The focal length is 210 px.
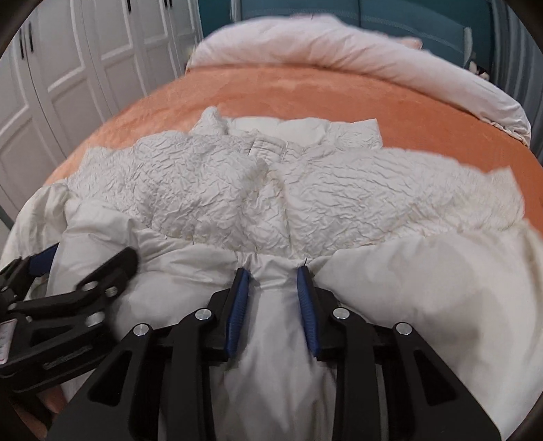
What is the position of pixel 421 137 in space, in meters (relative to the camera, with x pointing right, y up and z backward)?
(0.259, 0.143, -0.281)

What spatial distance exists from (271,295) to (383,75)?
0.78m

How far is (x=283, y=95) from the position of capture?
0.40 metres

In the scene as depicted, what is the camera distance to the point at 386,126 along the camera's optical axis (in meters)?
0.30

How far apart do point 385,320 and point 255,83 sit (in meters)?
0.58

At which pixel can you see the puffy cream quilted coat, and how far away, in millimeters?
(307, 188), 118 millimeters

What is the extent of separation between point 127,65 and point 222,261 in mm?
1538

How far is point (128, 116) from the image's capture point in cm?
43.6

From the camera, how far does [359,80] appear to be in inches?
19.77

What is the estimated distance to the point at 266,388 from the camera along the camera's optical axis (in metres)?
0.06

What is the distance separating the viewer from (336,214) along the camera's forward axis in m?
0.11

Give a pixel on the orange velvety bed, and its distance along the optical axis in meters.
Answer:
(341, 96), 0.392 meters

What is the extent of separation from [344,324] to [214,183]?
0.10 metres

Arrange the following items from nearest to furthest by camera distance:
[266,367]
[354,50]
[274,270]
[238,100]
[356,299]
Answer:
[266,367] < [356,299] < [274,270] < [238,100] < [354,50]

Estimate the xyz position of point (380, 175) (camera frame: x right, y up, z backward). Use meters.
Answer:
(0.063, 0.026, -0.110)

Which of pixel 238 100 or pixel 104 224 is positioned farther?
pixel 238 100

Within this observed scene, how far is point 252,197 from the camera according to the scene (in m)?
0.12

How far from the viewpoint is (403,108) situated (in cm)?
36.6

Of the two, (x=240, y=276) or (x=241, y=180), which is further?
(x=241, y=180)
